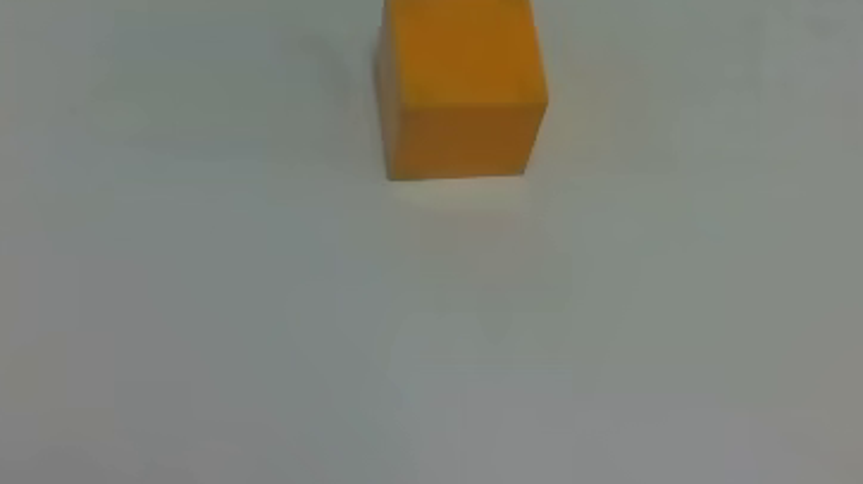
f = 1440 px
how far is the hand from the orange cube at the finger tips
Tell me briefly. About 9.4 inches from the orange cube.
